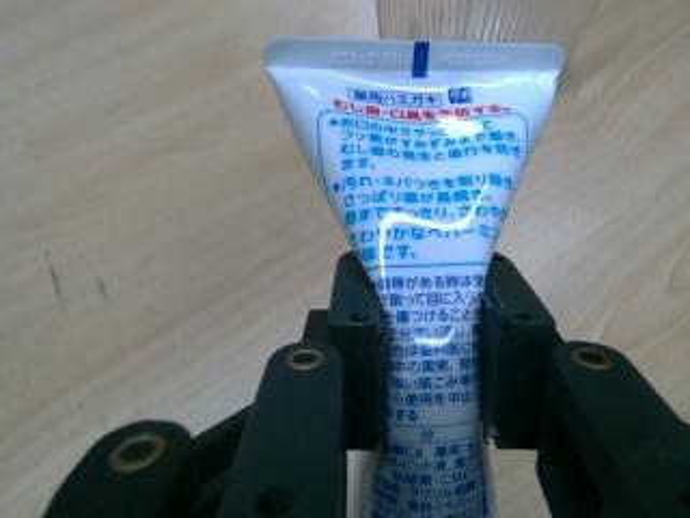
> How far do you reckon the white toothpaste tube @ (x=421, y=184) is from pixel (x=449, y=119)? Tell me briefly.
The distance is about 1.5 cm.
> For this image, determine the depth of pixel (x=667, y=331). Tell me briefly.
About 21.6 cm from the camera.
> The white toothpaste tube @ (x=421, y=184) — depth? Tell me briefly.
About 9.1 cm from the camera.
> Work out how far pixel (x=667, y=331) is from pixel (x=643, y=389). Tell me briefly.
Somewhere around 19.2 cm.
